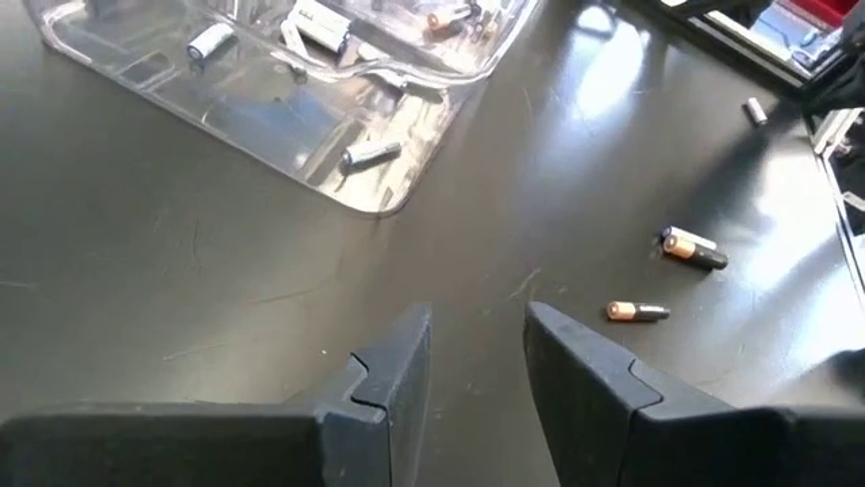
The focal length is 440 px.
What offset, measured in the gripper's frame, separates the fingertips from the silvery-white battery at 218,33? Reply in plain English. The hand-frame displacement from the fingertips to the silvery-white battery at 218,33 is 14.8 cm left, 8.9 cm up and 20.5 cm forward.
lateral delta fingertips to the dark copper-ended battery at 680,248
Reply in plain English. Laterally, the dark copper-ended battery at 680,248 lies away from the gripper tips by 16.5 cm right.
How far forward is the dark copper-ended battery at 680,248, measured from the fingertips along where the gripper points? Reply in plain English. The dark copper-ended battery at 680,248 lies ahead of the gripper tips, along the gripper axis, by 19.9 cm.
